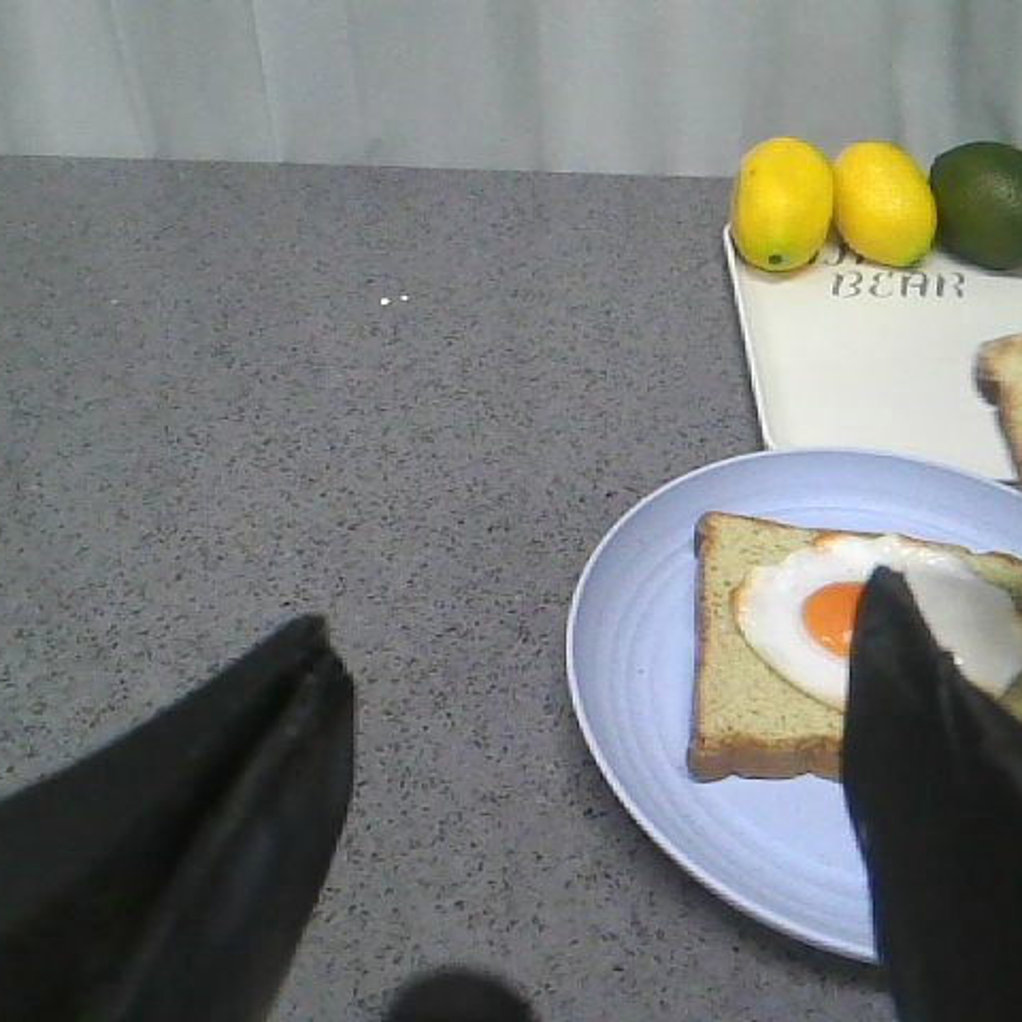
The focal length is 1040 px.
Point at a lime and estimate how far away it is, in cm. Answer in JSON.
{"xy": [999, 201], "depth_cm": 60.8}
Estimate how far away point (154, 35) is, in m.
0.68
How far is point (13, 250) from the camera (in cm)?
63.4
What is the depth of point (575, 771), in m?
0.36
